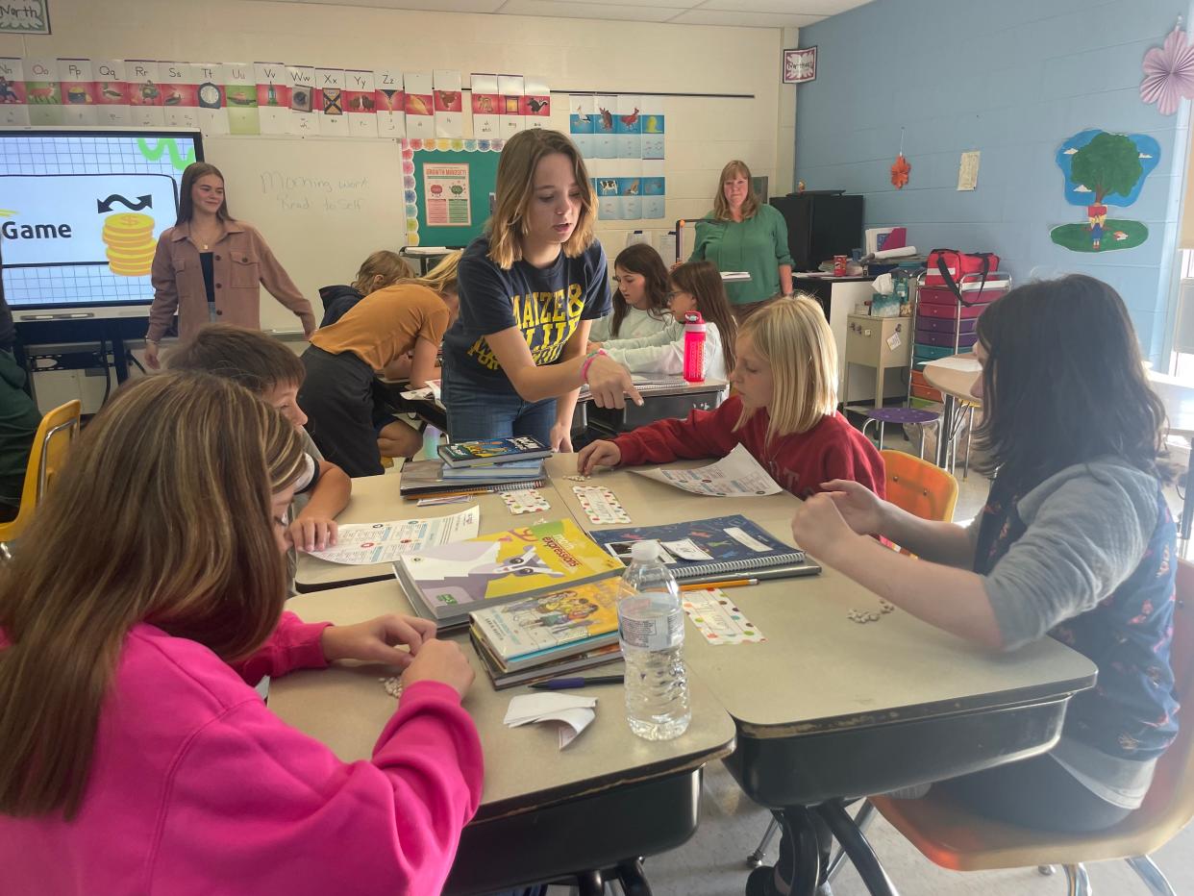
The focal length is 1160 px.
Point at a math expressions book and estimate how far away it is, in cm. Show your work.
Position in the image: (504, 567)
Edges: (404, 584), (614, 556)
Apparent span = sqrt((614 - 404)^2 + (584 - 556)^2) = 212 px
Actual span ≈ 25.3 cm
Depth = focal length * actual span / apparent span = 1160 * 25.3 / 212 = 138.4 cm
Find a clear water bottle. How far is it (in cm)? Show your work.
Position in the image: (653, 646)
Edges: (644, 541), (660, 739)
Apparent span = sqrt((660 - 644)^2 + (739 - 541)^2) = 199 px
Actual span ≈ 19.5 cm
Depth = focal length * actual span / apparent span = 1160 * 19.5 / 199 = 113.7 cm
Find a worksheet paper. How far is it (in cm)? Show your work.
Position in the image: (399, 537)
Edges: (310, 555), (480, 521)
Apparent span = sqrt((480 - 310)^2 + (555 - 521)^2) = 173 px
Actual span ≈ 23.4 cm
Depth = focal length * actual span / apparent span = 1160 * 23.4 / 173 = 156.9 cm
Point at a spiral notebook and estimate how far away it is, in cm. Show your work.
Position in the image: (708, 547)
Edges: (588, 535), (818, 566)
Apparent span = sqrt((818 - 588)^2 + (566 - 535)^2) = 232 px
Actual span ≈ 29.1 cm
Depth = focal length * actual span / apparent span = 1160 * 29.1 / 232 = 145.5 cm
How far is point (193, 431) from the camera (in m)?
0.97
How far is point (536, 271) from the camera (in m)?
2.04
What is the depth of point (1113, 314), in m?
1.25
